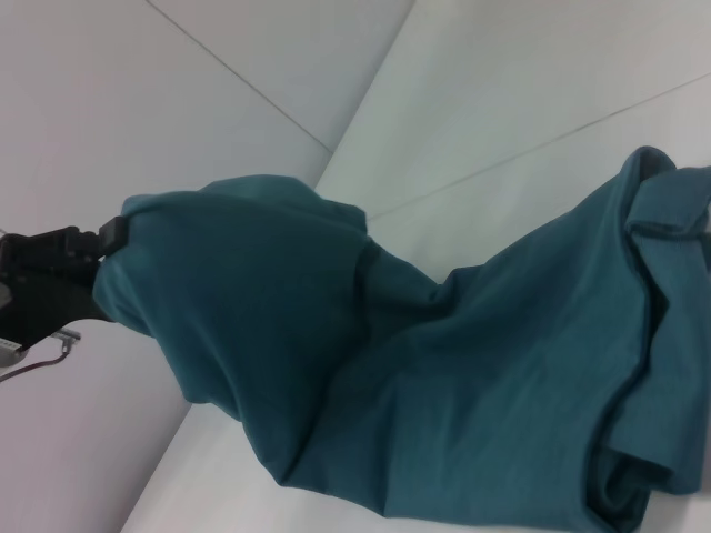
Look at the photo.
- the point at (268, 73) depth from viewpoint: 108 centimetres
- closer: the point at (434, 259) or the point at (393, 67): The point at (434, 259)
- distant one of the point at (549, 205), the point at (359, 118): The point at (359, 118)
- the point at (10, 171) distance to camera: 88 centimetres
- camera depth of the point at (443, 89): 86 centimetres
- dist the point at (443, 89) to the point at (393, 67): 29 centimetres
